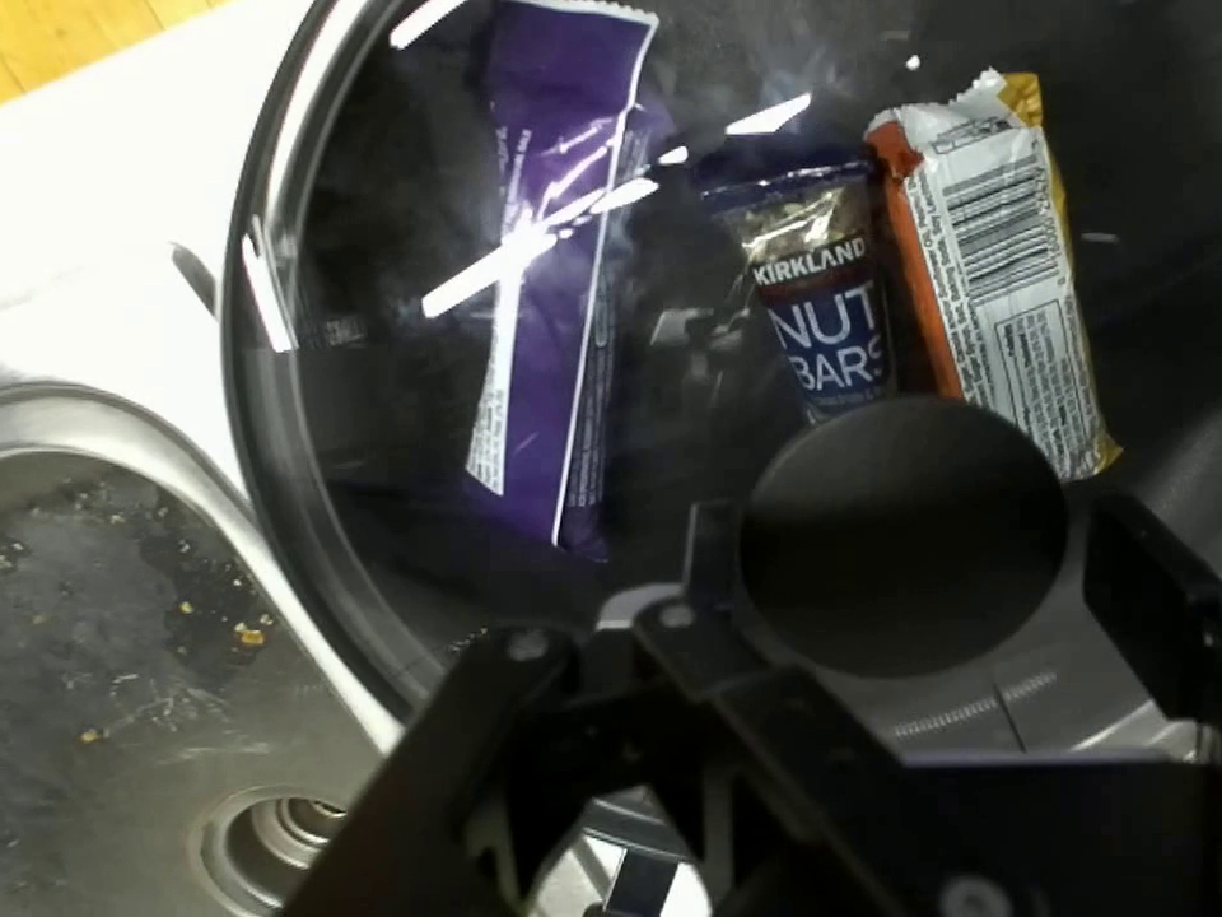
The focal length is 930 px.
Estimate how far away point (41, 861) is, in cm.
51.2
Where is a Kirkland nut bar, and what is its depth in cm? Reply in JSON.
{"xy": [817, 306], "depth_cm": 24.0}
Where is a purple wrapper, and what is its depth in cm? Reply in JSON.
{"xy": [550, 280], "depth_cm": 23.4}
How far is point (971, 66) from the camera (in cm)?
23.7
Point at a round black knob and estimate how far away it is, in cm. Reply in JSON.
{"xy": [904, 535], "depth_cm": 16.3}
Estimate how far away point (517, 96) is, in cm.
22.1
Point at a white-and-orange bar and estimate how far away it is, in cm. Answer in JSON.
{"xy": [996, 256], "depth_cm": 22.8}
